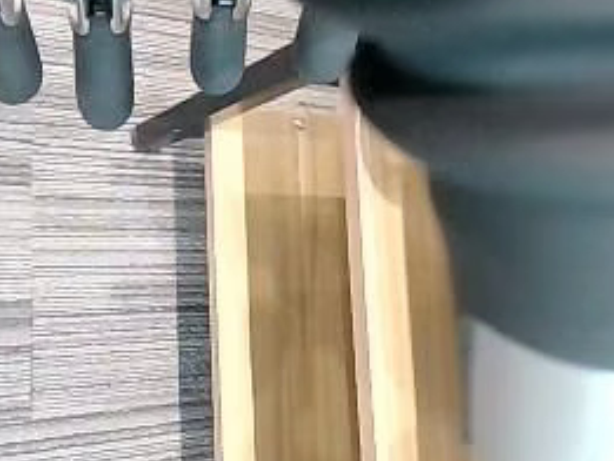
Relative to the camera, the surface at (x=99, y=217) sits at a depth of 56.7 centimeters.
The distance between the lens and the surface at (x=38, y=351) is 52.7 centimeters.
The depth at the surface at (x=241, y=165) is 54.5 centimeters.
Checking the surface at (x=5, y=59) against the surface at (x=139, y=342), the one with less depth is the surface at (x=5, y=59).
From where the picture was taken, the surface at (x=589, y=64) is about 4.9 centimeters away.
Relative to the camera, the surface at (x=149, y=309) sits at a depth of 59.2 centimeters.
